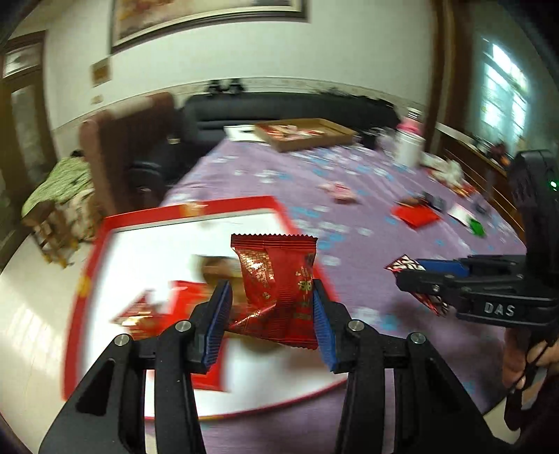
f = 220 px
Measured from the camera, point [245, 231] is 29.0 centimetres away.
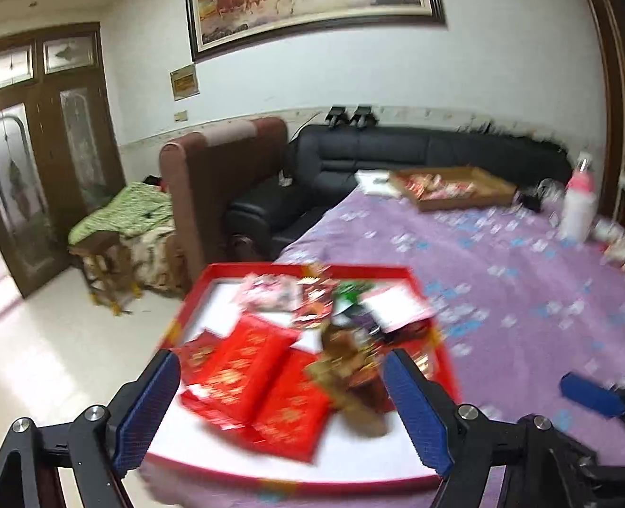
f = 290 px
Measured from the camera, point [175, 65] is 197.0 centimetres away.
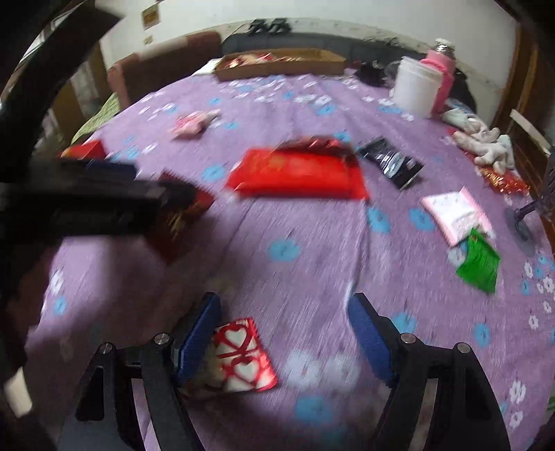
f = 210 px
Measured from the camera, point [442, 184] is 18.2 centimetres away.
